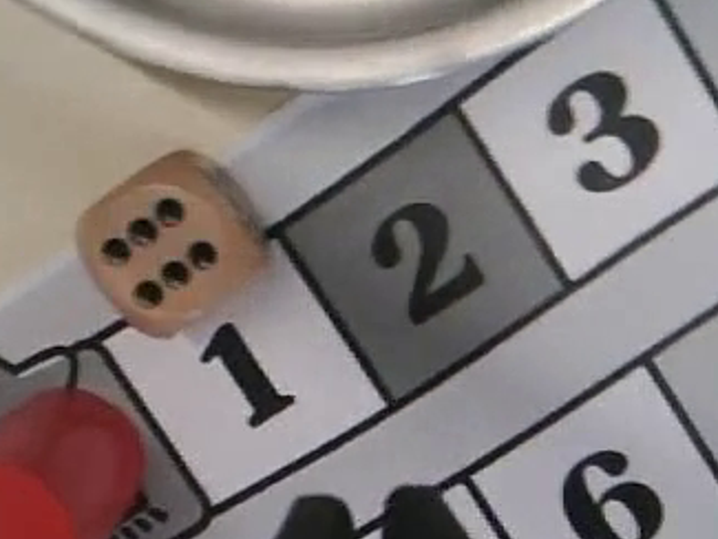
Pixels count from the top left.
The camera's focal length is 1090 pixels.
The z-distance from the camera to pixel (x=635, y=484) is 23.8 cm.
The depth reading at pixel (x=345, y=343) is 23.5 cm.
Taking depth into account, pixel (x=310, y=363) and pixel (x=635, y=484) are 7.5 cm apart.
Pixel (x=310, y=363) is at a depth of 23.6 cm.
